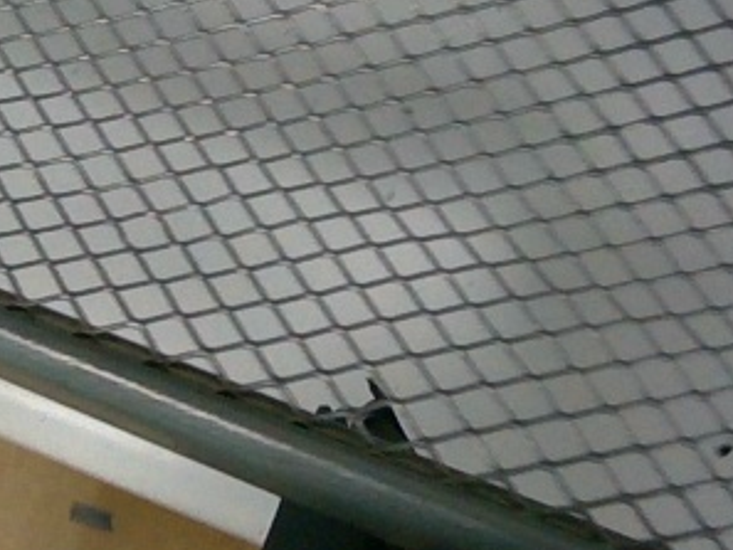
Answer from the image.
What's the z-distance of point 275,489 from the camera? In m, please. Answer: 0.081 m
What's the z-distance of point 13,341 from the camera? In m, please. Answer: 0.073 m
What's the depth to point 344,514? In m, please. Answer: 0.078 m
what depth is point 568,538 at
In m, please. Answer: 0.080 m
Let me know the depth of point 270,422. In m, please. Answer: 0.079 m
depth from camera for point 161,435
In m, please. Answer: 0.077 m
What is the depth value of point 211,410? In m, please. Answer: 0.078 m
